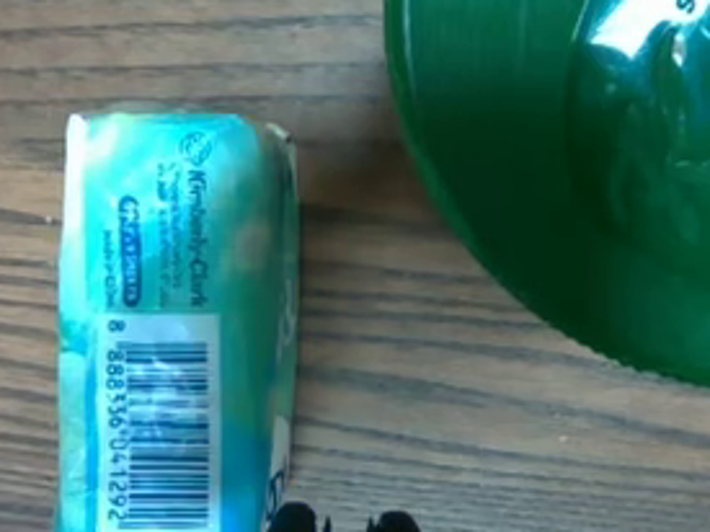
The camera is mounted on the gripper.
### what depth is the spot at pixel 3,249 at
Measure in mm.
About 166 millimeters.

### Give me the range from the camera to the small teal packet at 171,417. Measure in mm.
112 millimeters.

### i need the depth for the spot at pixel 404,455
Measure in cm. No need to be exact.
The camera is 16 centimeters from the spot at pixel 404,455.

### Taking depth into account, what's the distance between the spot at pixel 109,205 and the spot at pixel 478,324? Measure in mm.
I'd say 75 millimeters.

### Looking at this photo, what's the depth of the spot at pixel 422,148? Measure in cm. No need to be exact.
Roughly 7 centimeters from the viewpoint.

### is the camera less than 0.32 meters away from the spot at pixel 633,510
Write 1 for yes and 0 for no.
1

